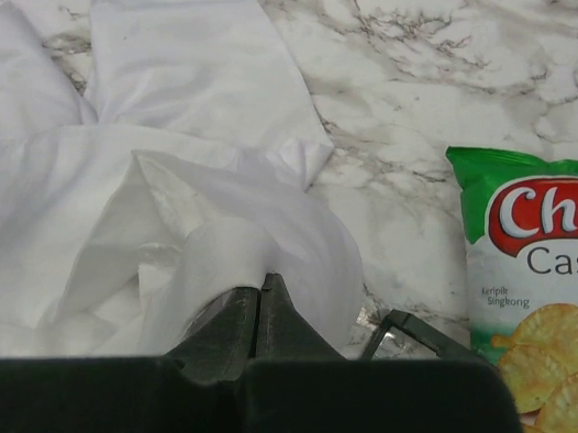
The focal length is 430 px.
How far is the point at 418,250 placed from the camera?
37.9 centimetres

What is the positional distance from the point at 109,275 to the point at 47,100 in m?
0.19

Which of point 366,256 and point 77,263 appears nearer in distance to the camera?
point 77,263

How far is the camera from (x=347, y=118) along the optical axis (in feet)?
1.34

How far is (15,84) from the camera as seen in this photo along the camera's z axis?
40.1 centimetres

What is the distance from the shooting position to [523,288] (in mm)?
295

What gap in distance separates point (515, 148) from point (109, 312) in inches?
14.98

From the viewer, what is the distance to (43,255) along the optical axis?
1.082 ft

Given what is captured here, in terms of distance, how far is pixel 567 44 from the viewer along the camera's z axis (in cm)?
41.9

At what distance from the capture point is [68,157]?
0.35m

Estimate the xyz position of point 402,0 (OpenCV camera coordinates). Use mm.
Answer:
(113, -215, 434)

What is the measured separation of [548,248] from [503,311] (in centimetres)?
5.2

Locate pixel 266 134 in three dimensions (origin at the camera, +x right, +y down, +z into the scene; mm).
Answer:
(-21, -76, 402)

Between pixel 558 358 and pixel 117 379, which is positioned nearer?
pixel 117 379

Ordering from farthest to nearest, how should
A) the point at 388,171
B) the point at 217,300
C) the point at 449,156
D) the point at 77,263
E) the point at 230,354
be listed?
the point at 388,171 → the point at 449,156 → the point at 77,263 → the point at 217,300 → the point at 230,354

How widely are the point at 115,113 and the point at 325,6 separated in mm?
233

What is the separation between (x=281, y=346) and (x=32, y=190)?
1.133ft

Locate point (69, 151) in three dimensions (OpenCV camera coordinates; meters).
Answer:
(-0.180, -0.054, 0.350)

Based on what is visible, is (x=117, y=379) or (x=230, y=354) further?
(x=230, y=354)

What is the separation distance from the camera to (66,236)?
32.9cm

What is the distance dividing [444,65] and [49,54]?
0.39 metres

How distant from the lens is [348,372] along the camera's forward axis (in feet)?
0.11

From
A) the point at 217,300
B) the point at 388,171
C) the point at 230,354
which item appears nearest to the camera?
the point at 230,354
